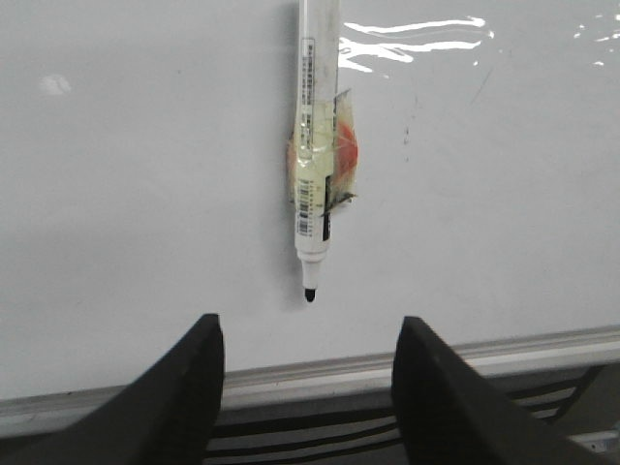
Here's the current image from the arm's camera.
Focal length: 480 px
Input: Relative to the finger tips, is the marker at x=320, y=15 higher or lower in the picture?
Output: Higher
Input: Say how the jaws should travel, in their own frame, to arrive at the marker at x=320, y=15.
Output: 5 millimeters to the right, 78 millimeters up and 94 millimeters forward
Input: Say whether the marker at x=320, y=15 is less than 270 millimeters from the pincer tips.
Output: Yes
